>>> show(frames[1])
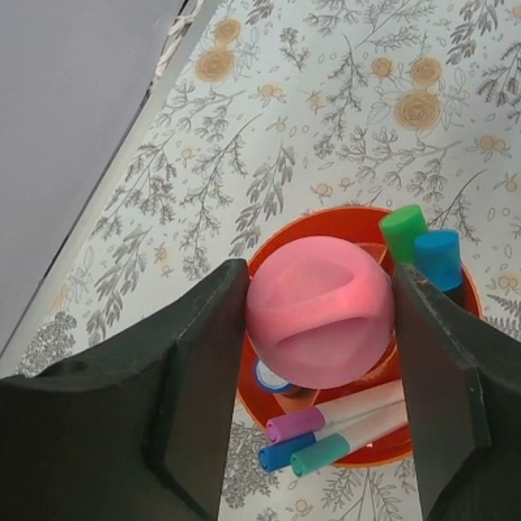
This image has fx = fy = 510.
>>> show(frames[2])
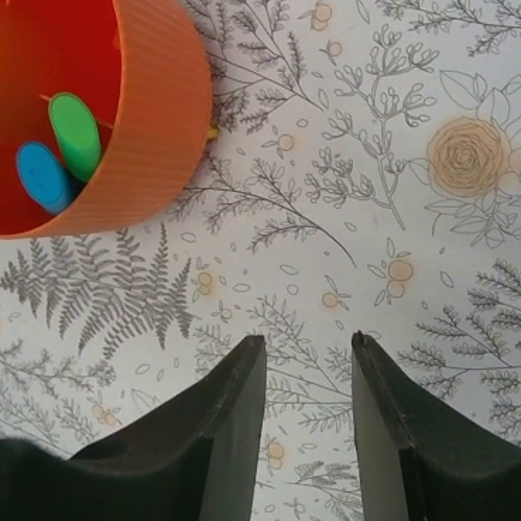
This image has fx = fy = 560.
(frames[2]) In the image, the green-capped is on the left.
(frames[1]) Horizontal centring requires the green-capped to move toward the left.
